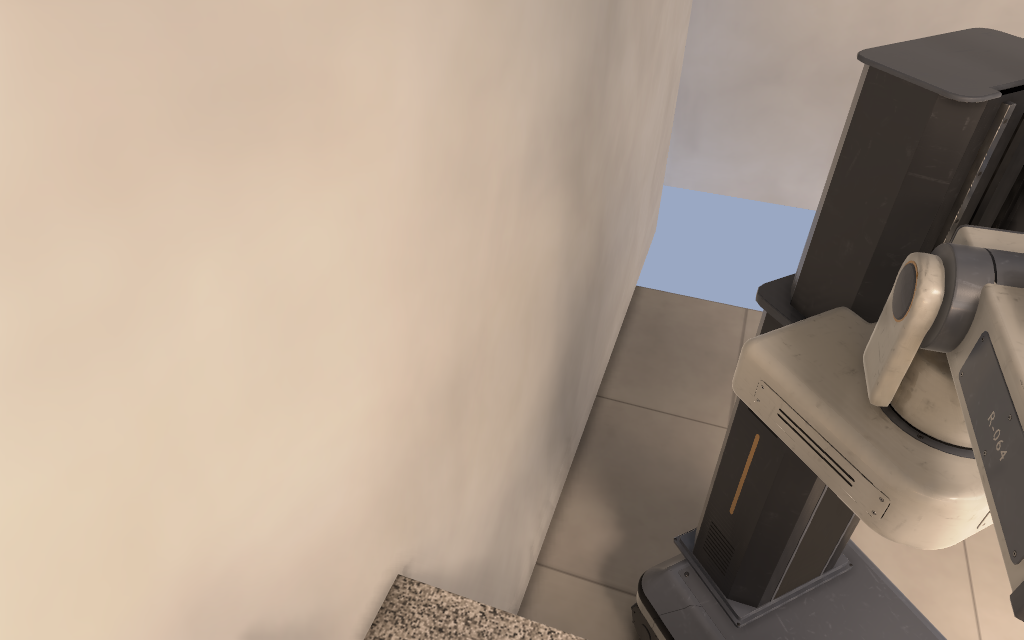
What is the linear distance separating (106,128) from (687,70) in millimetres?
2821

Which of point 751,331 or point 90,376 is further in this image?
point 751,331

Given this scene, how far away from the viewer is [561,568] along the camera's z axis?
5.512 ft

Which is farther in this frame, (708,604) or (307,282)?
(708,604)

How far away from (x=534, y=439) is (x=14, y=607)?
1067 mm

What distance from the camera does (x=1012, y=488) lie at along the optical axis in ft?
1.618

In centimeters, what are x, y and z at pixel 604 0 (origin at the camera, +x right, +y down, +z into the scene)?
(14.5, -50.1, 108.1)

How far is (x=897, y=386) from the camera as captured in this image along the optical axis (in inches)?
26.99

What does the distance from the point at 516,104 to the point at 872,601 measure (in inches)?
47.14

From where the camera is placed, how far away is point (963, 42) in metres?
0.809

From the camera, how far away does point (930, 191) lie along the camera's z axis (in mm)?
764

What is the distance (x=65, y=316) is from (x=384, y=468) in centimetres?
39.3

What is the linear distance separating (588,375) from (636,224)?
564mm

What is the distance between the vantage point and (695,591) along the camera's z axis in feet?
4.460

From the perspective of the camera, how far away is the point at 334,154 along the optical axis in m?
0.451

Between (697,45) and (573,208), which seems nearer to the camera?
(573,208)

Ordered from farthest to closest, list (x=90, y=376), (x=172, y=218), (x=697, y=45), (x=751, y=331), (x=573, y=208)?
(x=697, y=45), (x=751, y=331), (x=573, y=208), (x=172, y=218), (x=90, y=376)

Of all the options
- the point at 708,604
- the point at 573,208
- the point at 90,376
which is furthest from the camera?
the point at 708,604

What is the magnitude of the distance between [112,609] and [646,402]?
1862 millimetres

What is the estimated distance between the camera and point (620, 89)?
4.528ft

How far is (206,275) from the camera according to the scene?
1.185 ft

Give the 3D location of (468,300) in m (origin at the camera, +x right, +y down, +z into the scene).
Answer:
(-0.049, -0.022, 0.773)

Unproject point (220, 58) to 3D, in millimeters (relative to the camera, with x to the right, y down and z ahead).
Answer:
(-143, -128, 337)
